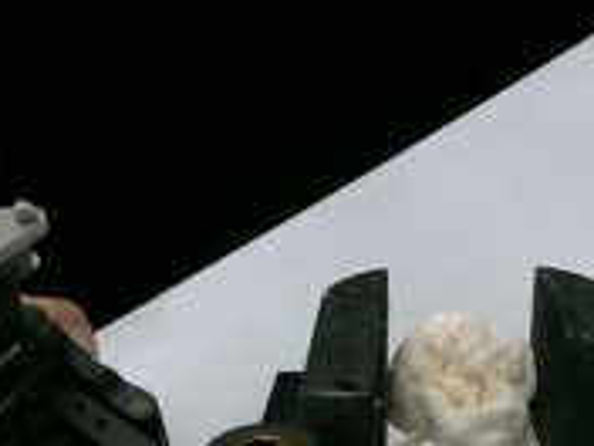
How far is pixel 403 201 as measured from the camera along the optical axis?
465mm

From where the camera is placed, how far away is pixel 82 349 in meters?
0.24

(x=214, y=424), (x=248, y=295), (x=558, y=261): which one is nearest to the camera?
(x=558, y=261)

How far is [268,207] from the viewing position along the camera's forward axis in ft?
3.63

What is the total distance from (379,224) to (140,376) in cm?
17.0

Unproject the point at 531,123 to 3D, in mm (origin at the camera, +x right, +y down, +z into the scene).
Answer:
(153, -65, 468)

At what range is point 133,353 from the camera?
0.48m

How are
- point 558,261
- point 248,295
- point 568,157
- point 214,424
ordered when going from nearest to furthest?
point 558,261 < point 214,424 < point 568,157 < point 248,295

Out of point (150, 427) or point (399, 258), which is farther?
point (399, 258)

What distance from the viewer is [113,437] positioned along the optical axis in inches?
8.60

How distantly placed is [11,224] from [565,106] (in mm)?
367

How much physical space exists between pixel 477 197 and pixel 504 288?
0.10 metres

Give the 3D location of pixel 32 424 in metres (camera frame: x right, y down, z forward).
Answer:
(-0.077, 0.060, 0.225)

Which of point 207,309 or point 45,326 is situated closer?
point 45,326

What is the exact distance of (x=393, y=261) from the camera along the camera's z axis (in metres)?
0.41

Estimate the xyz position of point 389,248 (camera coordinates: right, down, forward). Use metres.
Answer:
(0.055, 0.015, 0.427)

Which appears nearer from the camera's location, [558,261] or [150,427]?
[150,427]

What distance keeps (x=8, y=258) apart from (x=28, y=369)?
38mm

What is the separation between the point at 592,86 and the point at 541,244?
0.546ft

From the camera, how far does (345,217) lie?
0.49 metres

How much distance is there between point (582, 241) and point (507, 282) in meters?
0.04

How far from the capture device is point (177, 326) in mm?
477

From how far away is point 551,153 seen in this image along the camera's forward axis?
42.5 centimetres
